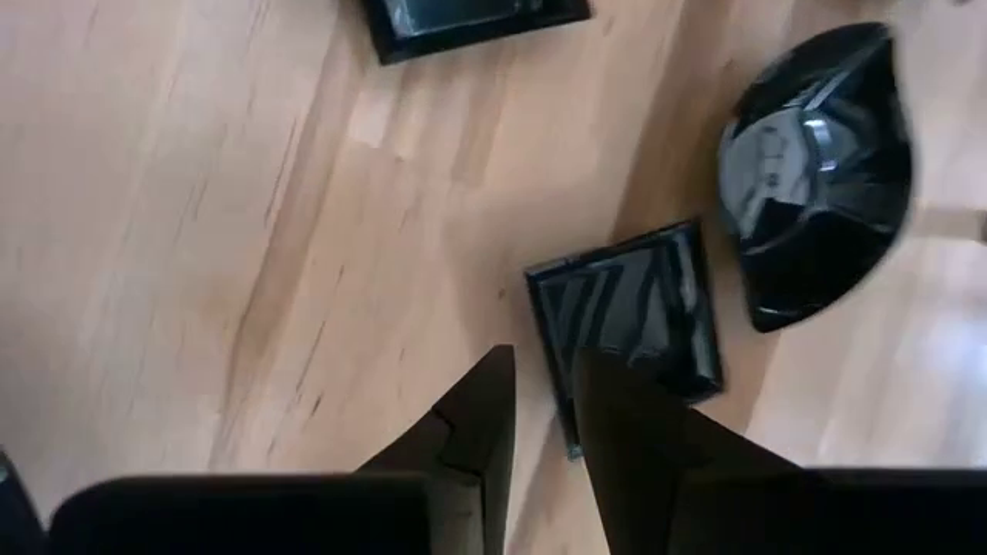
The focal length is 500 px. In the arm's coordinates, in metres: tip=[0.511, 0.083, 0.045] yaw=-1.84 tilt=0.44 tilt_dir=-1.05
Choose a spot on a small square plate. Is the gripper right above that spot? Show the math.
Small square plate: at (633, 309)
Spot straight below the gripper: (488, 331)
Gap right in the image ~ 0.047 m
Gap up in the image ~ 0.007 m
Image right, in the arm's axes = (cos(yaw), sin(yaw)) = (cos(-1.84), sin(-1.84)) = (-0.266, -0.964)
Image up, in the arm's axes = (-sin(yaw), cos(yaw)) = (0.964, -0.266)
Move = gap right * image right + gap up * image up = 0.047 * (-0.266, -0.964) + 0.007 * (0.964, -0.266) = (-0.006, -0.047) m
Goal = tip + move = (0.511, 0.083) + (-0.006, -0.047) = (0.505, 0.036) m
Length of the move = sqrt((-0.006)**2 + (-0.047)**2) = 0.047 m
Lined up (within 0.02 m)? 0.047 >= 0.02, so no
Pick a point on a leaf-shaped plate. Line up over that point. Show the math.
Leaf-shaped plate: at (816, 170)
Spot straight below the gripper: (488, 331)
Gap right in the image ~ 0.108 m
Gap up in the image ~ 0.053 m
Image right, in the arm's axes = (cos(yaw), sin(yaw)) = (cos(-1.84), sin(-1.84)) = (-0.266, -0.964)
Image up, in the arm's axes = (-sin(yaw), cos(yaw)) = (0.964, -0.266)
Move = gap right * image right + gap up * image up = 0.108 * (-0.266, -0.964) + 0.053 * (0.964, -0.266) = (0.022, -0.118) m
Goal = tip + move = (0.511, 0.083) + (0.022, -0.118) = (0.533, -0.035) m
Length of the move = sqrt(0.022**2 + (-0.118)**2) = 0.120 m
Lined up to begin with (within 0.02 m)? 0.120 >= 0.02, so no
